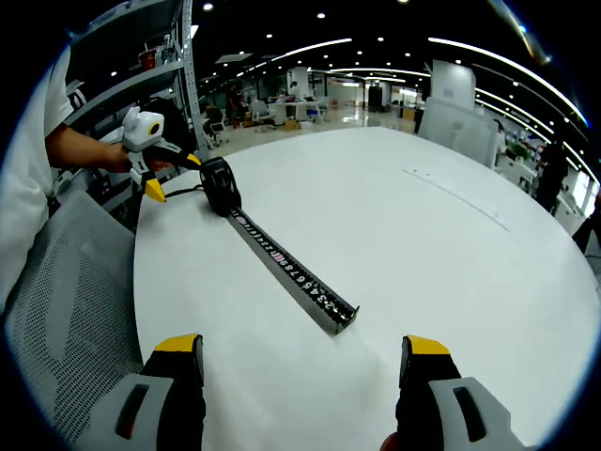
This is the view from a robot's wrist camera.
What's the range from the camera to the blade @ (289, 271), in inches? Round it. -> Close to 8 inches.
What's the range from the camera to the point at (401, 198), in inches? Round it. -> Close to 12 inches.
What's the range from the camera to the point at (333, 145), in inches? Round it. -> Close to 21 inches.
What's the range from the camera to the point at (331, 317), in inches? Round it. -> Close to 6 inches.
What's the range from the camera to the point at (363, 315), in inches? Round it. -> Close to 6 inches.
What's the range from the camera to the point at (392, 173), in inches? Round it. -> Close to 15 inches.
